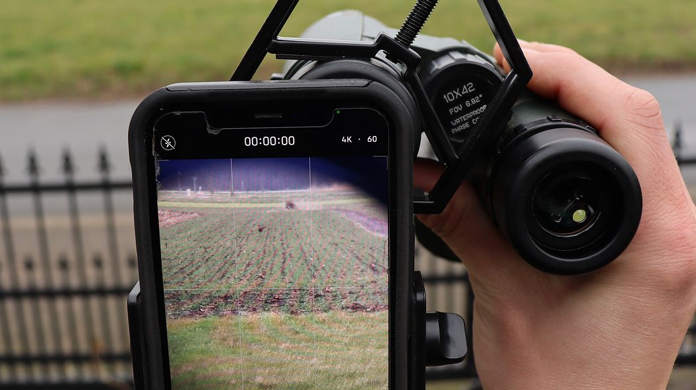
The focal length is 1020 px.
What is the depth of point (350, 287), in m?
0.289
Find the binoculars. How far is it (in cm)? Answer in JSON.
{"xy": [515, 161], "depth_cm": 29.8}
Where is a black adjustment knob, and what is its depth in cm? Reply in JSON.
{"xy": [445, 338], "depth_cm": 30.4}
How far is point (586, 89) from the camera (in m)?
0.308
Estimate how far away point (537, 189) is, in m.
0.297
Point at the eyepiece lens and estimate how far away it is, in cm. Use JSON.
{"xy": [567, 202], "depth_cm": 29.7}
